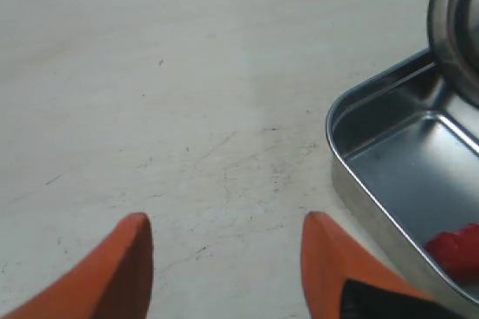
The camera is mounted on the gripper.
Q1. To grab the box at pixel column 395, row 169, do I steer left or right? Use a full sentence.
A1. Horizontally, the box at pixel column 395, row 169 is offset from the gripper to the right.

Q2. what's the forward distance to the box at pixel column 395, row 169 from the fingertips along the tool axis
Roughly is fine. Use a full sentence.
A2. Only counting the approach direction, the box at pixel column 395, row 169 is forward of the fingertip plane by 0.17 meters.

